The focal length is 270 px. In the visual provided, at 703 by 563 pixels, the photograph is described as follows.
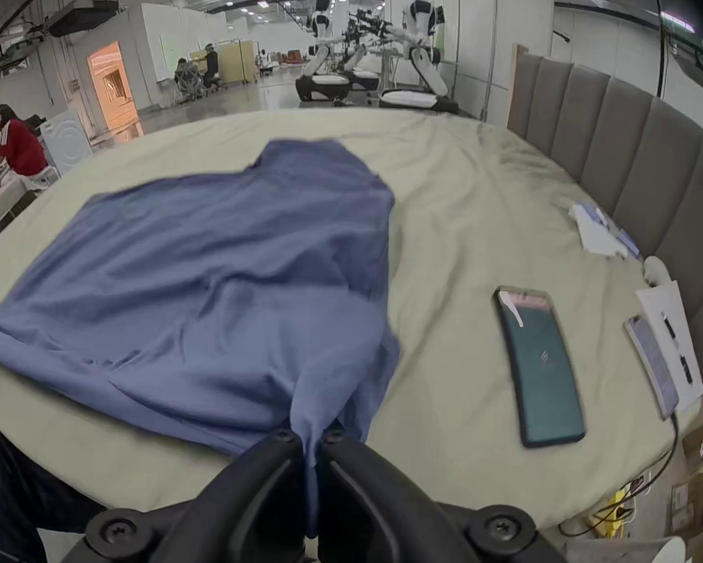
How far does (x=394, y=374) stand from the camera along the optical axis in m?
0.210

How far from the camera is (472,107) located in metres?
2.975

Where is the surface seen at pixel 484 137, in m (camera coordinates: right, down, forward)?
(0.433, -0.454, 0.738)

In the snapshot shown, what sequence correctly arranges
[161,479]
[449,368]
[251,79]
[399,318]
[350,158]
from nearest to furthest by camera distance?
[161,479] < [449,368] < [399,318] < [350,158] < [251,79]

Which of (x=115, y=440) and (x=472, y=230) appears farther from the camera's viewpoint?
(x=472, y=230)

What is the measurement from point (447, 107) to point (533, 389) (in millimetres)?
2618

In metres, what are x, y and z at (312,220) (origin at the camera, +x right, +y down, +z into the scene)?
(-0.046, -0.076, 0.327)

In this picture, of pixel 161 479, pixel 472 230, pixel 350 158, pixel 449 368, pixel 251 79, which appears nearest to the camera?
pixel 161 479

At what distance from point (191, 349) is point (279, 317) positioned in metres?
0.081

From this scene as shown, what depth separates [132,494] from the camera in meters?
0.114

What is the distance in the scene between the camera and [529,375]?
0.207 metres

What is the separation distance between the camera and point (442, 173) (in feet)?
1.575

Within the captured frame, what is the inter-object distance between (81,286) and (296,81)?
13.183 feet

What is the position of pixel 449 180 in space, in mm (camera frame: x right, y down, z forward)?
(182, -183, 463)

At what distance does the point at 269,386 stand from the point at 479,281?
24.9 cm

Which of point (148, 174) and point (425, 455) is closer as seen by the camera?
point (425, 455)

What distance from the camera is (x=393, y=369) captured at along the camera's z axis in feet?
0.685

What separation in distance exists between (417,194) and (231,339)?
1.135 feet

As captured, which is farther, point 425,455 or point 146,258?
point 146,258

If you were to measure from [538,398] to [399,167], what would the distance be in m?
0.429

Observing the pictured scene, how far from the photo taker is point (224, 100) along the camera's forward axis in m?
4.273

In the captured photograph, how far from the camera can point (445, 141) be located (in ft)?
2.112

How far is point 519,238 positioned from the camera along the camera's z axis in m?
0.358
